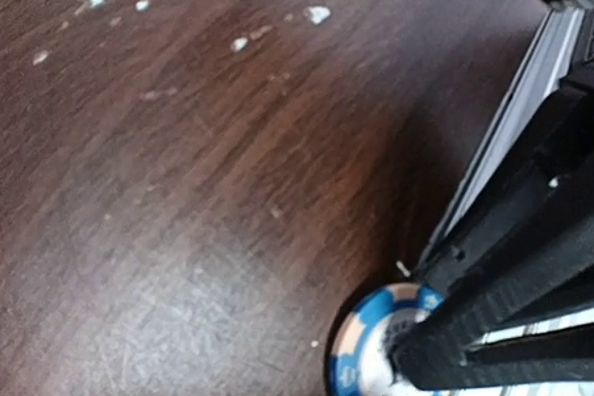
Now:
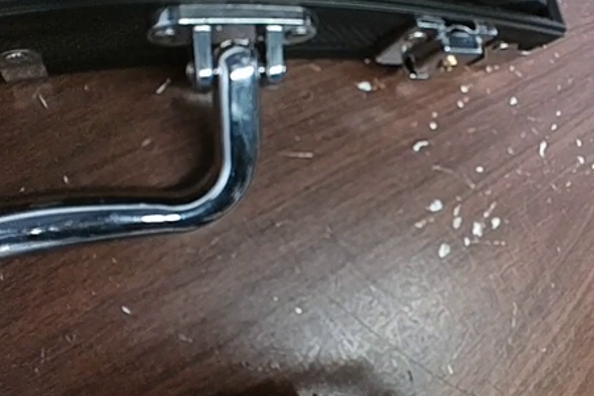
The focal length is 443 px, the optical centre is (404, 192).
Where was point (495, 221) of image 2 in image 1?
out of view
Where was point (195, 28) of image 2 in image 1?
out of view
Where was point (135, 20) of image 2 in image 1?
out of view
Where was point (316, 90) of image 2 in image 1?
out of view
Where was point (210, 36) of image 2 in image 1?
out of view
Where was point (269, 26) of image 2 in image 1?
out of view
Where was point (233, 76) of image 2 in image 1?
out of view
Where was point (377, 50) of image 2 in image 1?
out of view
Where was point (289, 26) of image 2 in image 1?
out of view
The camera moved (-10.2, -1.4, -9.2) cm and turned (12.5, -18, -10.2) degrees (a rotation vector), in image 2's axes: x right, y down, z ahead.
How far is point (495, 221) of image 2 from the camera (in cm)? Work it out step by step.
Match in image 1: out of view, so can't triangulate
Depth ≈ 14.2 cm
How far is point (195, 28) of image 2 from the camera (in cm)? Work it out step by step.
Match in image 1: out of view, so can't triangulate
Depth ≈ 7.3 cm
